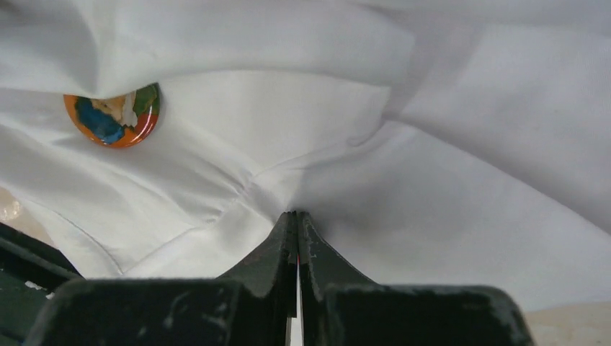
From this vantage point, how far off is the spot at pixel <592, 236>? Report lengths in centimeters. 12.4cm
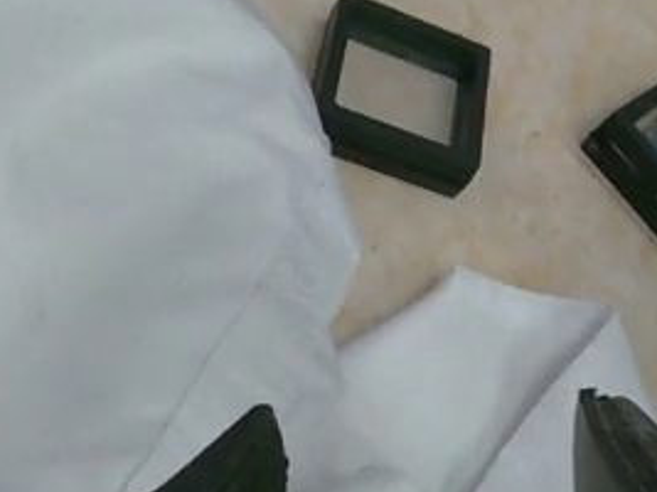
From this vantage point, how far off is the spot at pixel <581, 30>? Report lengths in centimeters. 51.4cm
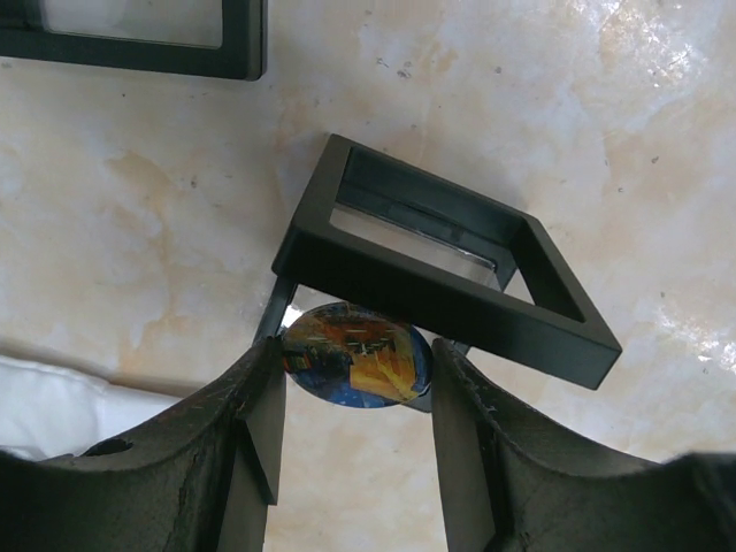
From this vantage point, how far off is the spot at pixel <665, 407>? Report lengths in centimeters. 19.0cm
